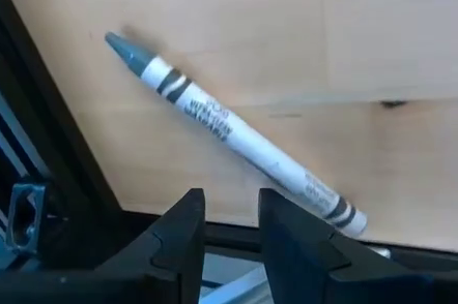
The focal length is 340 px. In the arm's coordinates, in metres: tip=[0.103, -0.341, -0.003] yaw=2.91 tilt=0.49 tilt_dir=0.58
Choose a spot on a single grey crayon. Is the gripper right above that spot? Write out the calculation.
Single grey crayon: at (232, 131)
Going straight down, the gripper lands at: (244, 181)
Error right in the picture ≈ -0.005 m
Error up in the picture ≈ 0.024 m
Picture right, in the arm's axes = (cos(yaw), sin(yaw)) = (cos(2.91), sin(2.91)) = (-0.973, 0.230)
Picture up, in the arm's axes = (-sin(yaw), cos(yaw)) = (-0.230, -0.973)
Move = error right × picture right + error up × picture up = -0.005 × (-0.973, 0.230) + 0.024 × (-0.230, -0.973) = (-0.001, -0.025) m
Target = tip + move = (0.103, -0.341) + (-0.001, -0.025) = (0.102, -0.366) m
Distance to move = √((-0.001)² + (-0.025)²) = 0.025 m
Lined up (within 0.02 m)? 0.025 ≥ 0.02, so no
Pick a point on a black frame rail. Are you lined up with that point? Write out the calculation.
Black frame rail: at (26, 114)
Going straight down, the gripper lands at: (244, 181)
Error right in the picture ≈ -0.082 m
Error up in the picture ≈ 0.016 m
Picture right, in the arm's axes = (cos(yaw), sin(yaw)) = (cos(2.91), sin(2.91)) = (-0.973, 0.230)
Picture up, in the arm's axes = (-sin(yaw), cos(yaw)) = (-0.230, -0.973)
Move = error right × picture right + error up × picture up = -0.082 × (-0.973, 0.230) + 0.016 × (-0.230, -0.973) = (0.076, -0.034) m
Target = tip + move = (0.103, -0.341) + (0.076, -0.034) = (0.179, -0.375) m
Distance to move = √(0.076² + (-0.034)²) = 0.083 m
Lined up (within 0.02 m)? 0.083 ≥ 0.02, so no
